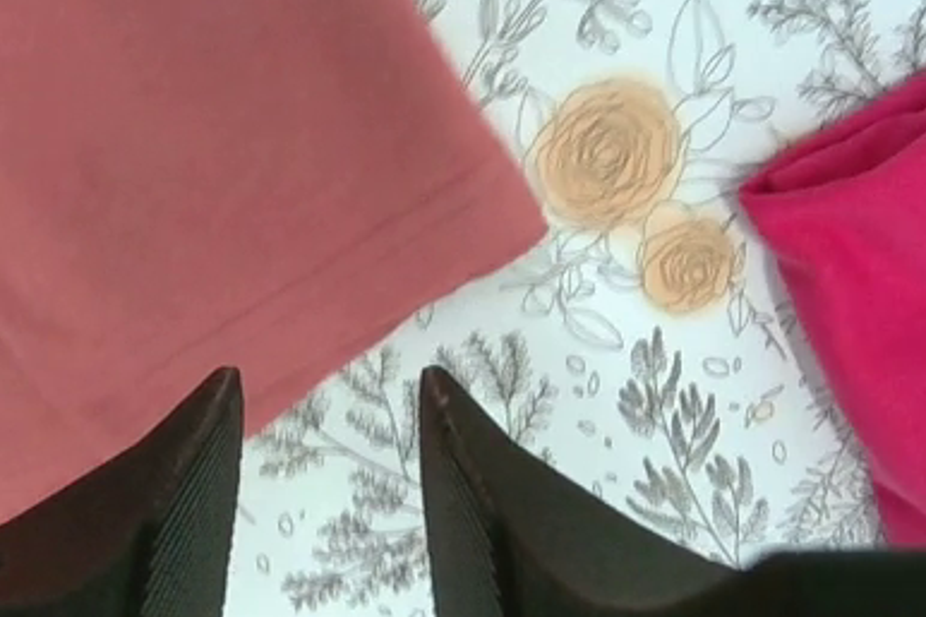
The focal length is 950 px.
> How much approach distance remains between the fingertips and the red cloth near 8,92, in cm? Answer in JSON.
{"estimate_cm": 8.9}
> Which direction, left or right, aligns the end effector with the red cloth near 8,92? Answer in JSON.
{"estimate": "left"}
